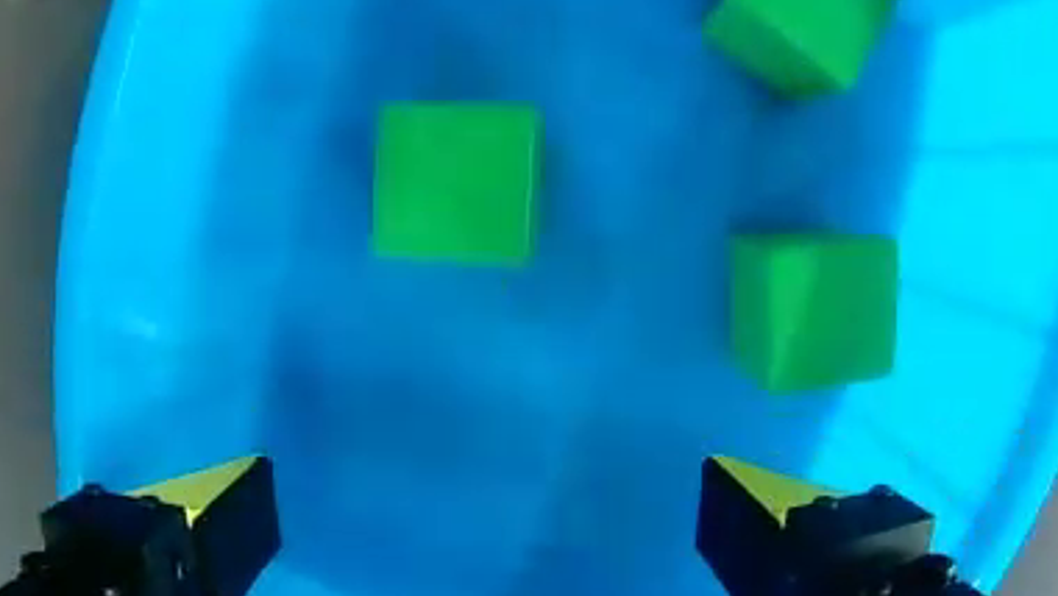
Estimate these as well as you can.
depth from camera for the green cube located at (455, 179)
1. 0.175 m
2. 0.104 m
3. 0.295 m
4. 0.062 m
2
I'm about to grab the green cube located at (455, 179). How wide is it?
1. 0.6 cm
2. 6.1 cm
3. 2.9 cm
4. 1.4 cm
3
